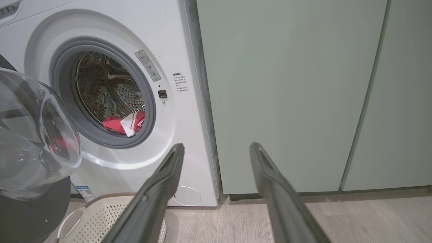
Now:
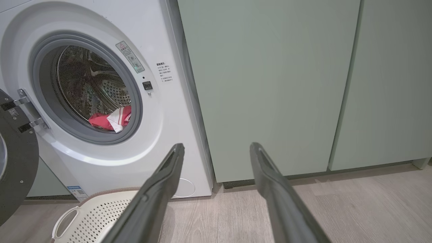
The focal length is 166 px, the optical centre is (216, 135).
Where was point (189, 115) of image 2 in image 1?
[201, 125]
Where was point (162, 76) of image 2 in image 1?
[178, 86]
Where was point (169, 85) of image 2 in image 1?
[183, 95]
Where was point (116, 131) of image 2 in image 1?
[128, 135]
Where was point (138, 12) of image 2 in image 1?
[159, 23]
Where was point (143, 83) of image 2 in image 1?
[159, 91]
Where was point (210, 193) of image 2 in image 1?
[215, 204]
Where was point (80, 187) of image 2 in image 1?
[88, 188]
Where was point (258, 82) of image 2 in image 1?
[273, 97]
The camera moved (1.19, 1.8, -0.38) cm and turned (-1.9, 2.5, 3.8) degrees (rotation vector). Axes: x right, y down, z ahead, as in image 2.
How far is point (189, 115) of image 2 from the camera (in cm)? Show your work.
Same point in image 1: (201, 125)
Lens distortion: small
Without the rotation = (201, 125) rotated by (1.9, -2.5, -3.8) degrees = (193, 121)
Disparity in y = 121 − 115 = 6 px, too small to triangulate
Depth by eye ≈ 49.8 cm
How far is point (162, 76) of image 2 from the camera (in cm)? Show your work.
Same point in image 1: (178, 86)
Lens distortion: small
Without the rotation = (178, 86) rotated by (1.9, -2.5, -3.8) degrees = (166, 82)
Disparity in y = 82 − 76 = 6 px, too small to triangulate
Depth by eye ≈ 44.0 cm
